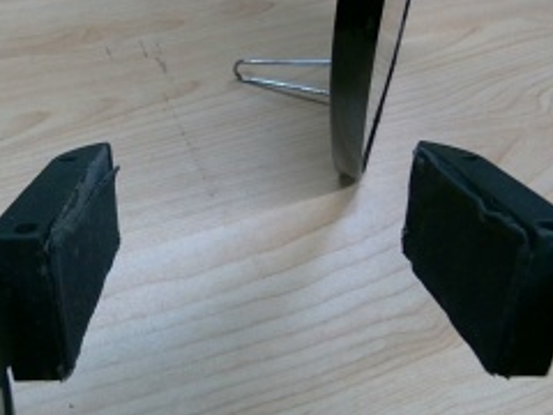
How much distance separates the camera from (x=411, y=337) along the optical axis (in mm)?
211

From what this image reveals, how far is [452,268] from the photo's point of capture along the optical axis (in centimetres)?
9.4

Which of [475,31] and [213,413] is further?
[475,31]

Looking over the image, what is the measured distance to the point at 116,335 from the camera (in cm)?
18.8

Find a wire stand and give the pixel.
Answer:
[284, 77]

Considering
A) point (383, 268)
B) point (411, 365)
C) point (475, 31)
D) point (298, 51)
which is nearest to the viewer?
point (411, 365)

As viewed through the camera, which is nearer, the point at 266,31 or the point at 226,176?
the point at 226,176

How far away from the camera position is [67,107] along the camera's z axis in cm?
25.1

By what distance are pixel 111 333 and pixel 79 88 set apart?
0.461 feet

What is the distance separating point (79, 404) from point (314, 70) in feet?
0.72

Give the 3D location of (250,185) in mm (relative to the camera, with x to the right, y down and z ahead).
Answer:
(-13, -11, 242)

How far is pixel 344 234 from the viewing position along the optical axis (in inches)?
9.27

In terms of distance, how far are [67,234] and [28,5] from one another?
28.0 centimetres

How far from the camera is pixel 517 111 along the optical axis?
310 mm

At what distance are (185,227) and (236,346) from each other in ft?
0.19

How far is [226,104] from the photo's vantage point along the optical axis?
0.894 ft

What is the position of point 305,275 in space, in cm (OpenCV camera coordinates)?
(1.2, 2.9, 21.9)

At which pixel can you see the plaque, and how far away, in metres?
(358,42), 0.154 metres

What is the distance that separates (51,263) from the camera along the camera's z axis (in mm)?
72
